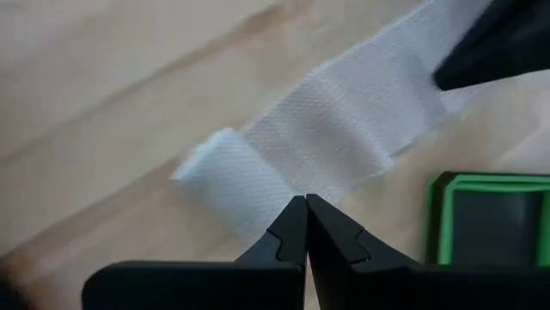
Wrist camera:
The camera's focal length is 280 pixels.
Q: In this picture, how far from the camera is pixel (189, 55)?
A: 6.3 in
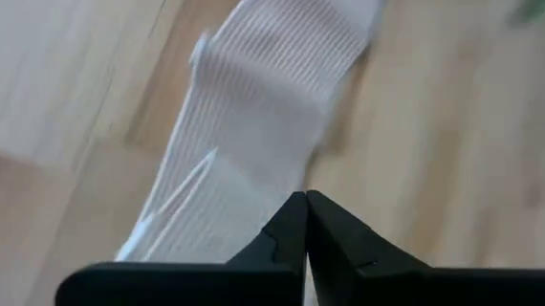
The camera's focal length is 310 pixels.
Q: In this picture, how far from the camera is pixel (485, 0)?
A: 9.0 in
